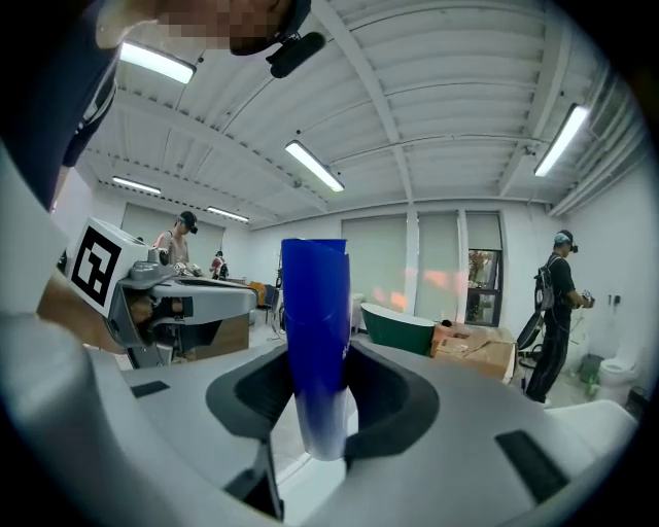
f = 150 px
- Which of the spot at 317,211 and the spot at 408,294 is at the greater distance from the camera?
- the spot at 317,211
- Which one is farther, camera-wise: the spot at 456,291 or the spot at 376,231?
- the spot at 376,231
- what is distance of the spot at 341,233 to the camera
- approx. 3.66 m
- Hey, which is nearer the camera, the spot at 408,262 or the spot at 207,233?
- the spot at 408,262
